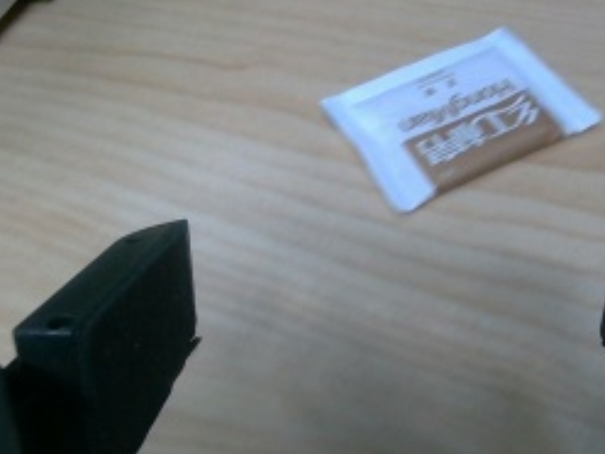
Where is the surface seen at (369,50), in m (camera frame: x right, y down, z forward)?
(0.023, -0.061, 0.181)

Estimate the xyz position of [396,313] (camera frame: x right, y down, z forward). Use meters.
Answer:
(0.023, 0.021, 0.130)

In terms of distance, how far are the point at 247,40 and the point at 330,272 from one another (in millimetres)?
99

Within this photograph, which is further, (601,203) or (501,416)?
(601,203)

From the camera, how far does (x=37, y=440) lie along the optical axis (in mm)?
67

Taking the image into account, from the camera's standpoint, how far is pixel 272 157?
0.531 ft

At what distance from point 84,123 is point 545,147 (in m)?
0.146

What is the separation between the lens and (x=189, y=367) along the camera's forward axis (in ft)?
0.429

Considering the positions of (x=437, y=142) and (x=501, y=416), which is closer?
(x=501, y=416)

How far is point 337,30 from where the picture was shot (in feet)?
0.619

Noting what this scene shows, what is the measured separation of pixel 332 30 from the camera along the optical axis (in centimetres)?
18.9

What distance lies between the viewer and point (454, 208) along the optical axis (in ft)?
0.470

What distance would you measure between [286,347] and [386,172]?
5.7cm

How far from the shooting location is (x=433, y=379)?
0.120 meters

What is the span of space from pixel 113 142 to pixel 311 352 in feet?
0.315

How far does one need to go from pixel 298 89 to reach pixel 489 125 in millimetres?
63

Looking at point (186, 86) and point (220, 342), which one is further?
point (186, 86)

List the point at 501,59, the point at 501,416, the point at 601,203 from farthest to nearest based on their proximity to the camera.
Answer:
the point at 501,59
the point at 601,203
the point at 501,416

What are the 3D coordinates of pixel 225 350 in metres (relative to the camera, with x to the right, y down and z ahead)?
(-0.018, 0.030, 0.132)

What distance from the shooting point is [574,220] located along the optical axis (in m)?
0.136

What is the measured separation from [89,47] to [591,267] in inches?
7.28

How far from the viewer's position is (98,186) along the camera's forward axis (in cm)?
16.5

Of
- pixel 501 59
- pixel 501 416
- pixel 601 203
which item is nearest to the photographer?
pixel 501 416
